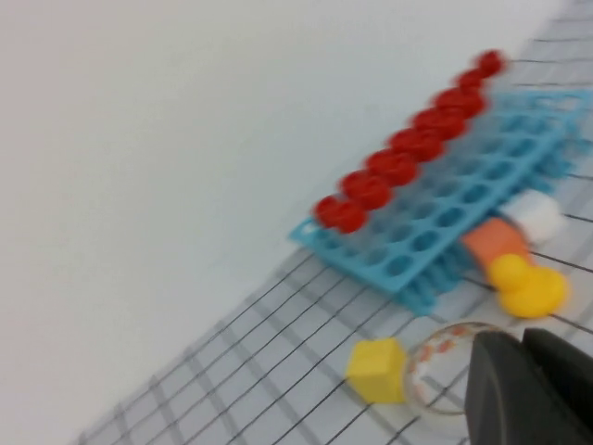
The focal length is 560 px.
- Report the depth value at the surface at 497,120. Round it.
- About 22 inches
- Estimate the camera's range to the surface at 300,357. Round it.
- About 21 inches
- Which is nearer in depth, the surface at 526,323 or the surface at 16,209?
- The surface at 526,323
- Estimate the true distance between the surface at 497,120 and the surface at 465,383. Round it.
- About 11 inches
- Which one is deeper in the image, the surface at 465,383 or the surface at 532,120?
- The surface at 532,120
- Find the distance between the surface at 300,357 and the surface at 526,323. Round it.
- About 8 inches
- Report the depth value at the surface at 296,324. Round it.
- About 22 inches
